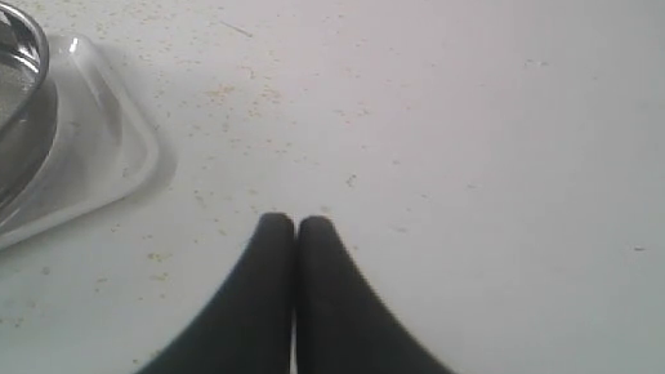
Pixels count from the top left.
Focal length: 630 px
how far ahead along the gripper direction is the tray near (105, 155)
About 0.240m
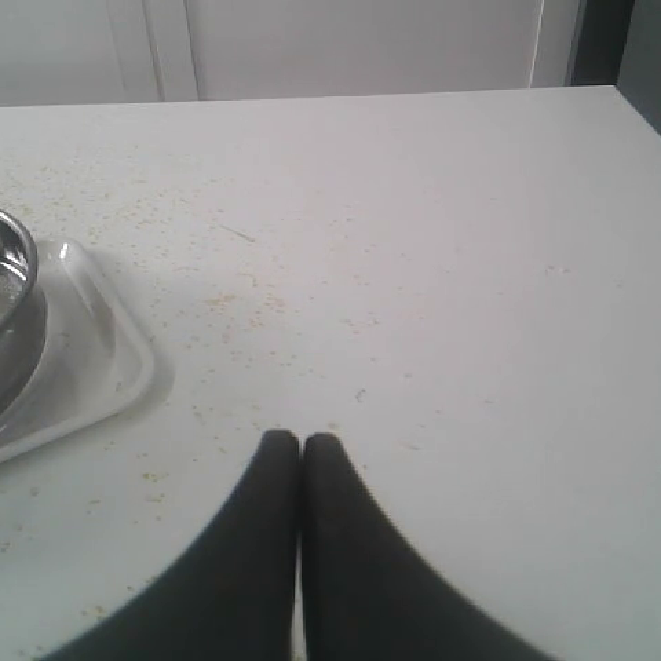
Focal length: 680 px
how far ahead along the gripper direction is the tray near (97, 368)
About 0.240m
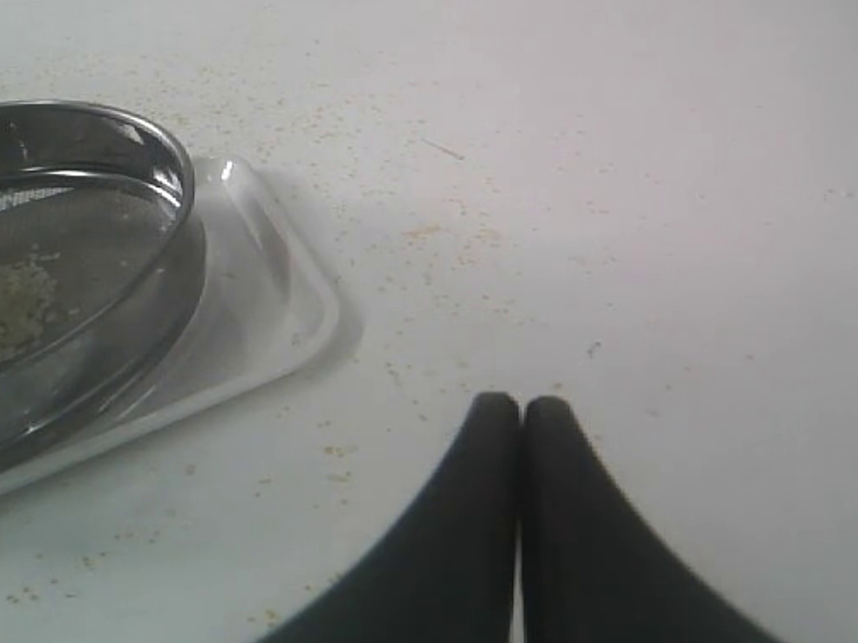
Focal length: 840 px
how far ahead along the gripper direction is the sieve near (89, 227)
About 0.299m
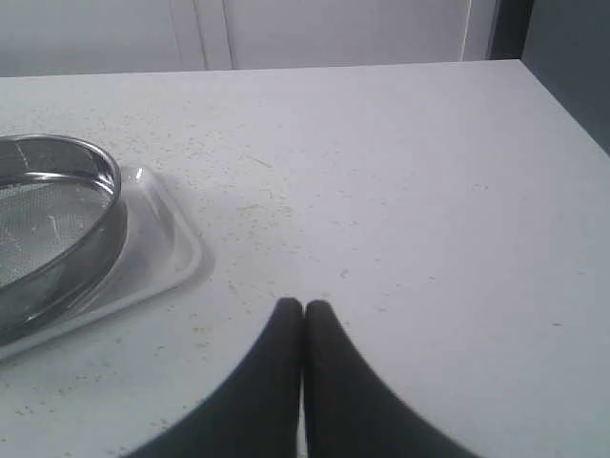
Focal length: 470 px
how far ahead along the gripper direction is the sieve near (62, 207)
About 0.297m
